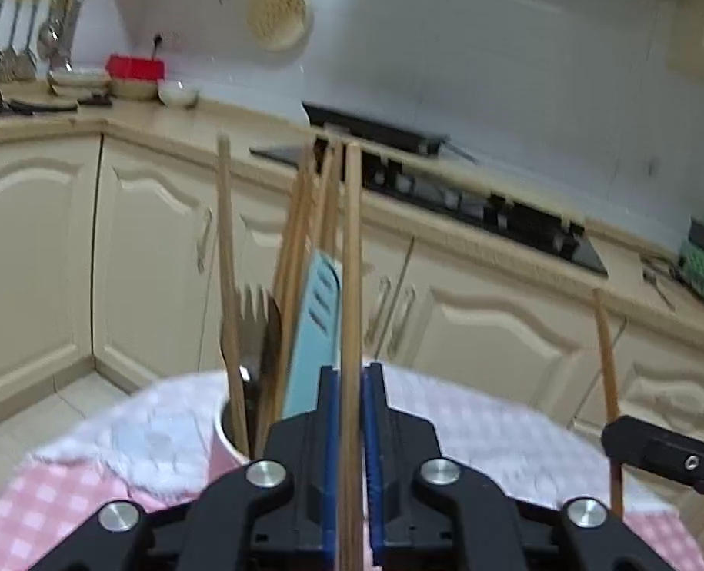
Tell me how far into the scene the surface at 175,107 sits, measured from the camera. Roughly is fine. Tell me briefly.
It's about 1.5 m away.
Can you see whether the smooth wooden chopstick at 352,300 or the surface at 493,71 is farther from the camera? Tell me briefly.
It's the surface at 493,71.
what depth is the surface at 286,115 at
Roughly is fine. Tell me briefly.
About 1.4 m.
Could you check which is nearer to the camera, the surface at 323,72 or the surface at 466,254? Tell me briefly.
The surface at 466,254, I think.
Checking: how far is the surface at 225,94 from my camera right now? Roughly is fine. Tell me briefly.
Its depth is about 1.5 m.
distance from camera to the surface at 478,141? Roughly is fine. Tell me briefly.
Depth: 1.3 m.
